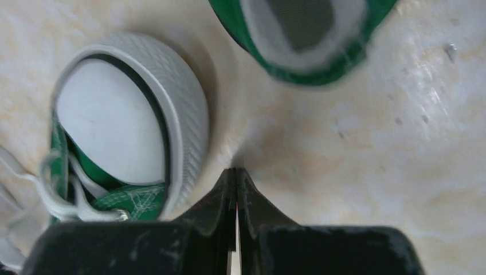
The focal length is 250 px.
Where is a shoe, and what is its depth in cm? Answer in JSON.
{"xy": [122, 162], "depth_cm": 11.7}
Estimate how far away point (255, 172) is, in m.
0.15
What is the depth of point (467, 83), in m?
0.10
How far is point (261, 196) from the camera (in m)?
0.10
